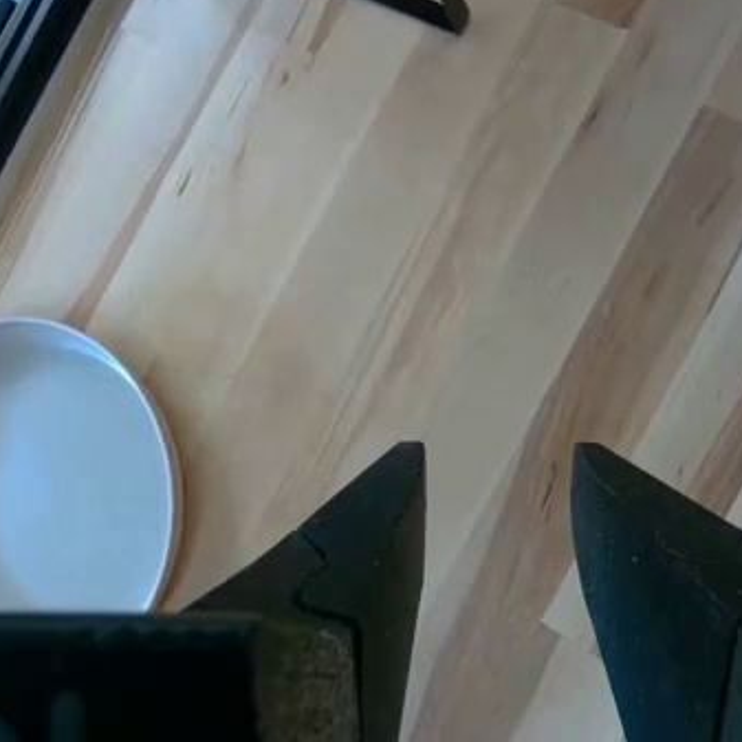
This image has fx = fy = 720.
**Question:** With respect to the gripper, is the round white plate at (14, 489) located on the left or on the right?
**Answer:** My answer: left.

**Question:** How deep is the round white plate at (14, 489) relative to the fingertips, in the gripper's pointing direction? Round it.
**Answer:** 22 cm from the fingertips.

